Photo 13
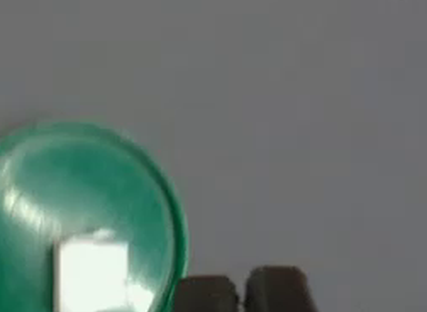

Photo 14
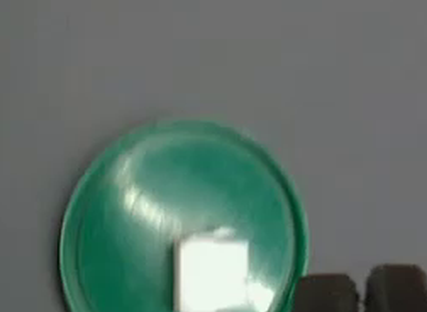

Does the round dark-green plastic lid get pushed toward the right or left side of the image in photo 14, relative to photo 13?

right

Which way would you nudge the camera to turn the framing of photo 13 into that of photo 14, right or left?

left

